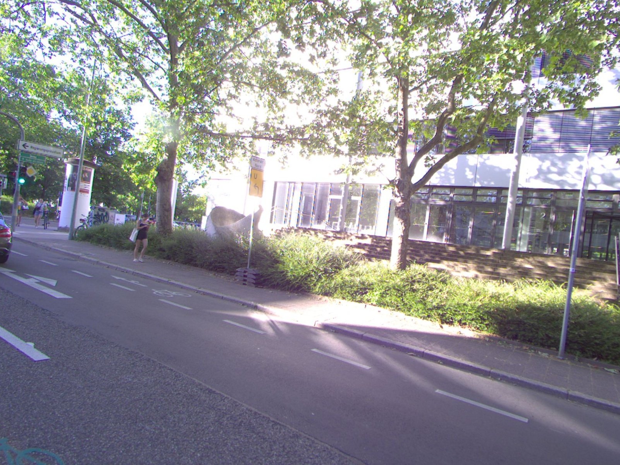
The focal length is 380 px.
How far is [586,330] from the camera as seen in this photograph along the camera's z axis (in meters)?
6.64

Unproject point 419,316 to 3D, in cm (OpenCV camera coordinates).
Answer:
(244, 180, 828)

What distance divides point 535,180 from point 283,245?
14.1 m

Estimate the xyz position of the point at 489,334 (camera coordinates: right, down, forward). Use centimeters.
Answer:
(361, 199, 743)

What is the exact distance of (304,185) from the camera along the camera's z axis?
29982 mm

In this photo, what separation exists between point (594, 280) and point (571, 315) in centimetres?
716

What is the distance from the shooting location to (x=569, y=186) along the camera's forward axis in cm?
1747

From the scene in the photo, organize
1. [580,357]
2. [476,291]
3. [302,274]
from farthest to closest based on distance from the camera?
1. [302,274]
2. [476,291]
3. [580,357]

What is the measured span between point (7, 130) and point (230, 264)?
114 feet

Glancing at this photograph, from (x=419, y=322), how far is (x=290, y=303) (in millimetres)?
2974

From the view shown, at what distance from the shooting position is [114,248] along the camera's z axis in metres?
16.1

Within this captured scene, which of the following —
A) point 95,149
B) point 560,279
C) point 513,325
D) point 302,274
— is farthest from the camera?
point 95,149

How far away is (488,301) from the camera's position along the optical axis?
25.5 feet

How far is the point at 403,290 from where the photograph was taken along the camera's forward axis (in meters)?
8.58

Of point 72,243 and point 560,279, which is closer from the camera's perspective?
point 560,279

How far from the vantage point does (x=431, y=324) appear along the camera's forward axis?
8046 millimetres

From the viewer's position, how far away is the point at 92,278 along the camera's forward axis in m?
9.69

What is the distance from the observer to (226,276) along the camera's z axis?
1202cm

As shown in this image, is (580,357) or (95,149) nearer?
(580,357)

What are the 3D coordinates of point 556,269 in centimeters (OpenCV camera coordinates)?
(895, 129, 1328)

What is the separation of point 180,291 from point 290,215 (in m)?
18.8

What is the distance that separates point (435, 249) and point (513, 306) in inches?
349

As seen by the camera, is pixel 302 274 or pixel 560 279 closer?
pixel 302 274
